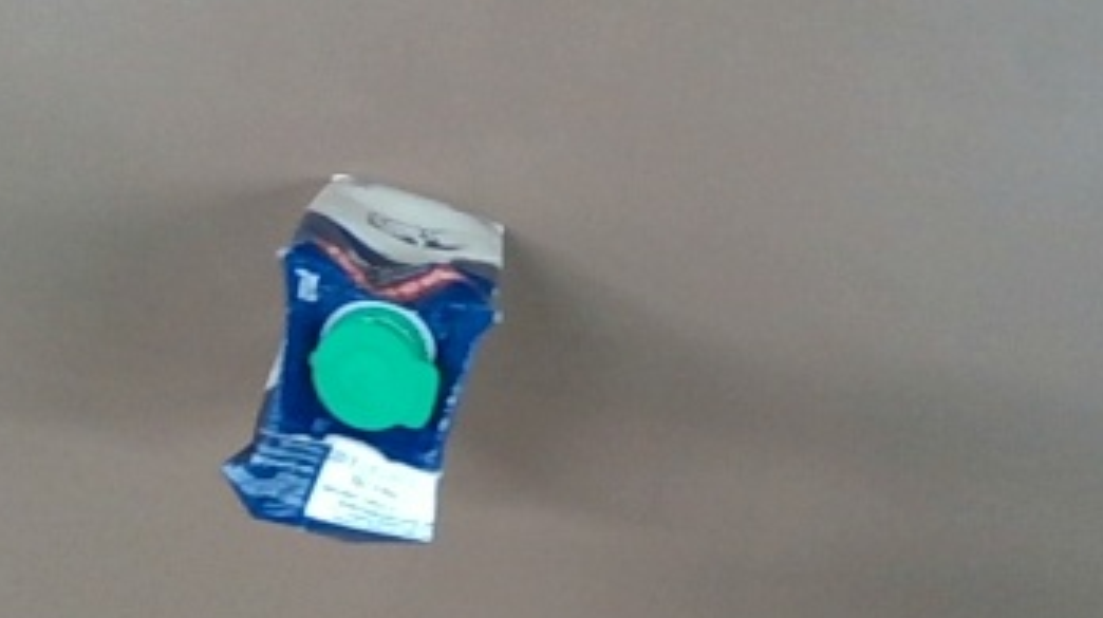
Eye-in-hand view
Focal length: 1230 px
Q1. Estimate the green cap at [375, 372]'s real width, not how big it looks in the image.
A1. 3.5 centimetres

